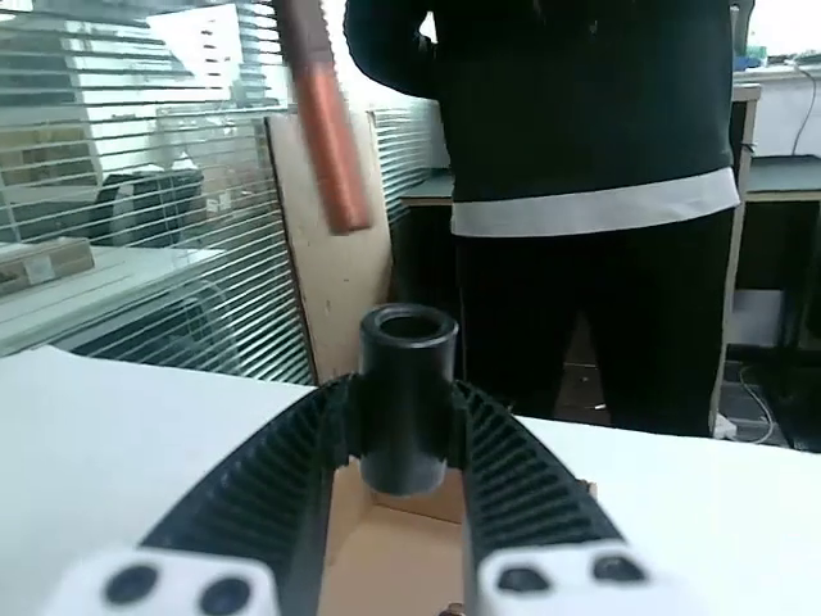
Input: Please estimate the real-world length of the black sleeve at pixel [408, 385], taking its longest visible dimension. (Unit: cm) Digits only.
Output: 4.5
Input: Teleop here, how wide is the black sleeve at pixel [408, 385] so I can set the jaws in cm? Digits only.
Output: 2.1
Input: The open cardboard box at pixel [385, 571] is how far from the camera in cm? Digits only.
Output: 36.3
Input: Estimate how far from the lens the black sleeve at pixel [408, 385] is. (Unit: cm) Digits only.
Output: 12.4
